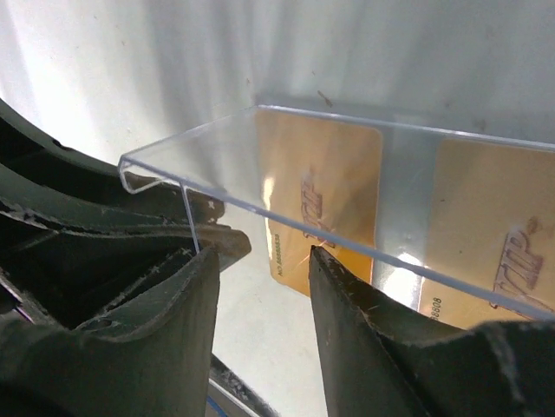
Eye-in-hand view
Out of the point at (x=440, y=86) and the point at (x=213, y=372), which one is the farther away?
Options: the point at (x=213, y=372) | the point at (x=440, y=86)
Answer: the point at (x=213, y=372)
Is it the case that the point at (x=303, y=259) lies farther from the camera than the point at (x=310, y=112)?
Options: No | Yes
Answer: Yes
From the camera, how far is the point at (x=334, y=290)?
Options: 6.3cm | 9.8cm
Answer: 9.8cm
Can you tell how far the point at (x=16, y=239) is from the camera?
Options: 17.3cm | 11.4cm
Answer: 11.4cm
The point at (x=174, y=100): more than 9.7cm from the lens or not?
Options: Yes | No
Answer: Yes
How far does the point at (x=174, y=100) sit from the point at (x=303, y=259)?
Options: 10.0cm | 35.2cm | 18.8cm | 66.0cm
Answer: 10.0cm
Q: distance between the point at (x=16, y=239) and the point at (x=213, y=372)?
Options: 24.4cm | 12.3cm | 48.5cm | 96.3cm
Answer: 24.4cm
